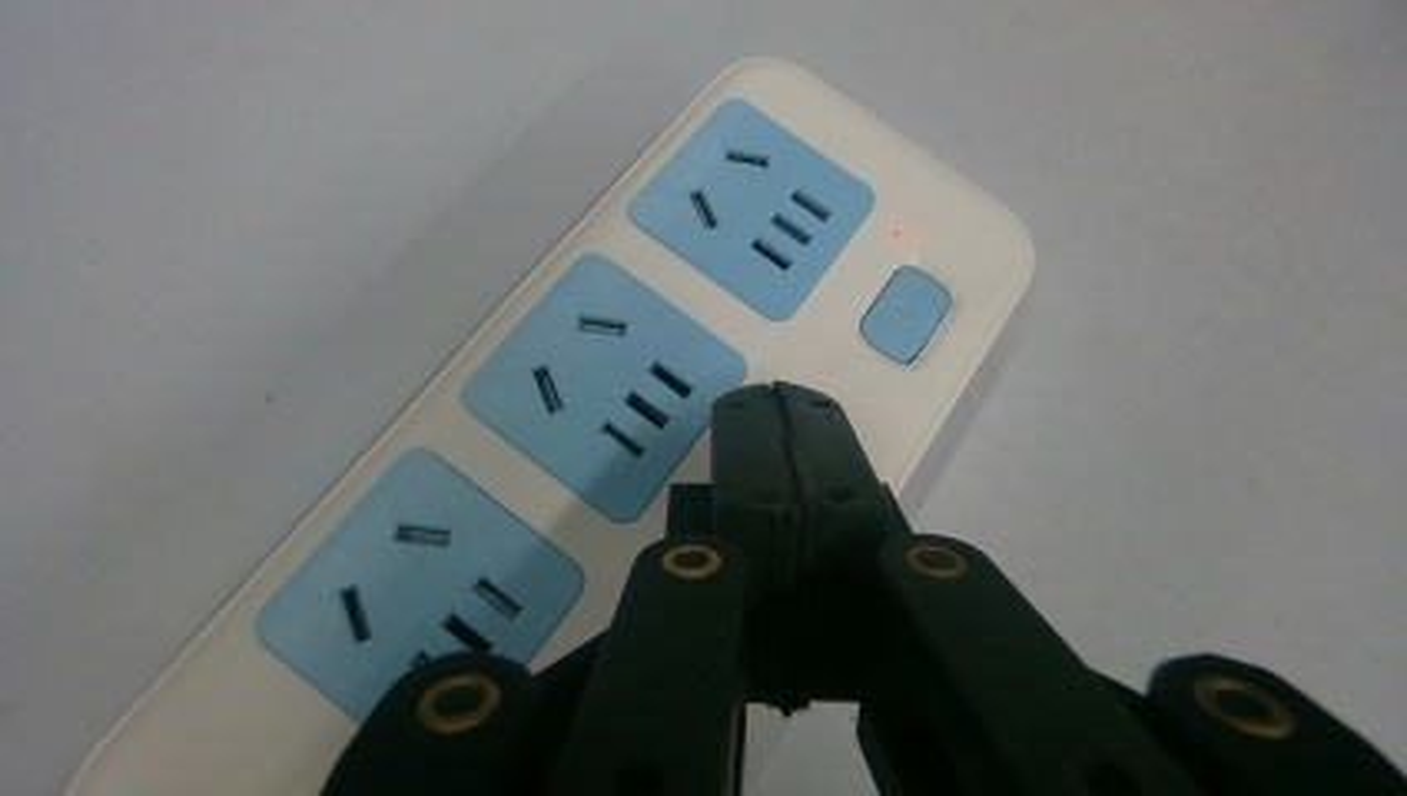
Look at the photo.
I'm curious how wide the blue switch button near (x=907, y=313) is.

Somewhere near 1.0 cm.

Between the blue switch button near (x=907, y=313) and the power strip near (x=788, y=257), how far is it?

I get 2.3 cm.

Let me know the depth of the blue switch button near (x=907, y=313).

Roughly 12.7 cm from the viewpoint.

